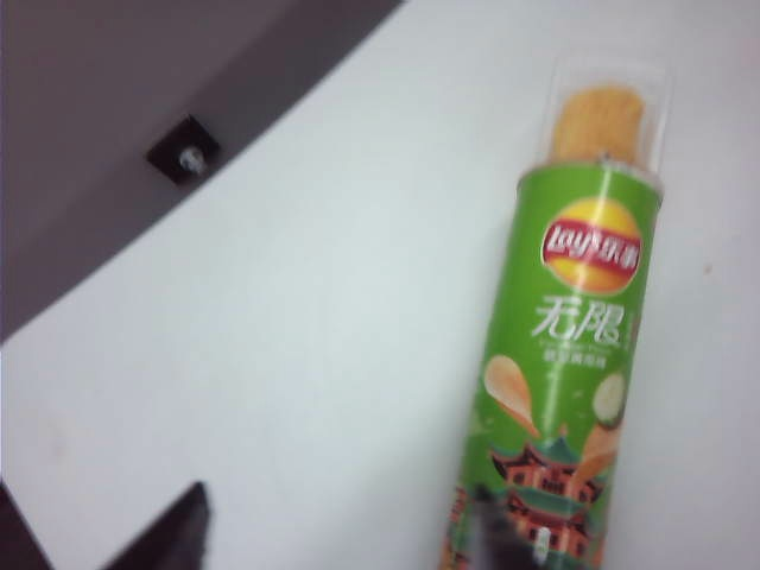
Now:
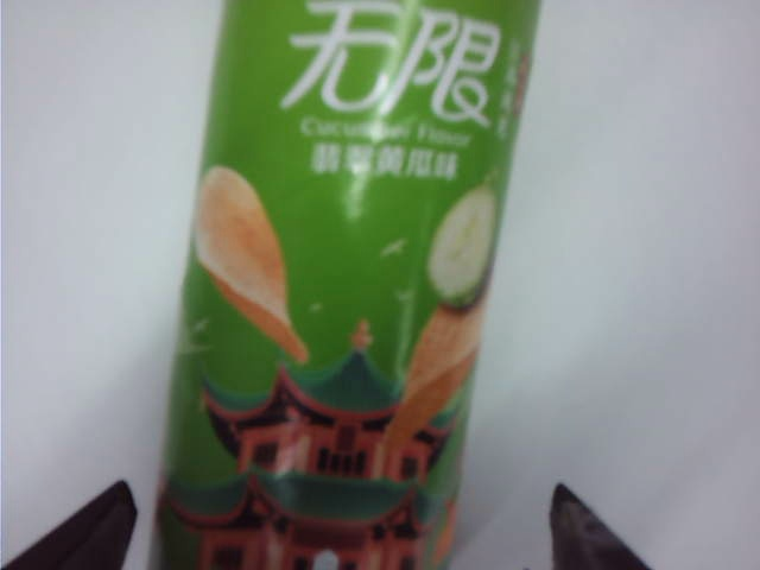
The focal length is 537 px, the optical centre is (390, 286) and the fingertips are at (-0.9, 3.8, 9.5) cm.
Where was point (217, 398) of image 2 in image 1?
[496, 452]
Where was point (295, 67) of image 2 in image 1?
[537, 319]
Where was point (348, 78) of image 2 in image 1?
[559, 326]
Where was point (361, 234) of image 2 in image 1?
[563, 386]
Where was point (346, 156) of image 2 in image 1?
[558, 355]
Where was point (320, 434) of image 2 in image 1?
[543, 472]
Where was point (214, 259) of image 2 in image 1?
[496, 393]
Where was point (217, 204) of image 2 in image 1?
[498, 370]
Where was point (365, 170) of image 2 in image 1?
[565, 361]
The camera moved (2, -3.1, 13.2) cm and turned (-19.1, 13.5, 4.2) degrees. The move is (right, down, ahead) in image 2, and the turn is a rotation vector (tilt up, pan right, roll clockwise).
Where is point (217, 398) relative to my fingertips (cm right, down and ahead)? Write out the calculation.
In image 1: (496, 452)
Lens distortion: small
Without the rotation = (496, 452) rotated by (19.1, -13.5, -4.2) degrees = (370, 263)
Shift in x = 370 - 217 = 153 px
Pixels from centre = 370 - 390 = -20 px
Depth = (focal length * move right - pixels from centre * move ahead) / shift = (537 * 2 - (-20) * 13.2) / 153 = (1074 - (-264)) / 153 = 1338 / 153 = 8.7 cm
Right of the camera = (x - centre x) * depth / focal length = (217 - 390) * 8.7 / 537 = -2.8 cm
Down from the camera = (y - centre y) * depth / focal length = (398 - 286) * 8.7 / 537 = 1.8 cm
Offset = (right, down, depth) - fingertips = (-2.8, 1.8, 8.7) - (-0.9, 3.8, 9.5) = (-1.9, -2.0, -0.8) cm
Between the fingers? no
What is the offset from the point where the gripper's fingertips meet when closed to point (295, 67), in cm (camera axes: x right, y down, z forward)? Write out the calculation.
In image 1: (537, 319)
Lens distortion: small
Without the rotation = (537, 319) rotated by (19.1, -13.5, -4.2) degrees = (404, 131)
Shift in x = 404 - 295 = 109 px
Pixels from centre = 404 - 390 = 14 px
Depth = (focal length * move right - pixels from centre * move ahead) / shift = (537 * 2 - 14 * 13.2) / 109 = (1074 - 184.8) / 109 = 889.2 / 109 = 8.2 cm
Right of the camera = (x - centre x) * depth / focal length = (295 - 390) * 8.2 / 537 = -1.5 cm
Down from the camera = (y - centre y) * depth / focal length = (67 - 286) * 8.2 / 537 = -3.3 cm
Offset = (right, down, depth) - fingertips = (-1.5, -3.3, 8.2) - (-0.9, 3.8, 9.5) = (-0.6, -7.1, -1.3) cm
Between the fingers? no
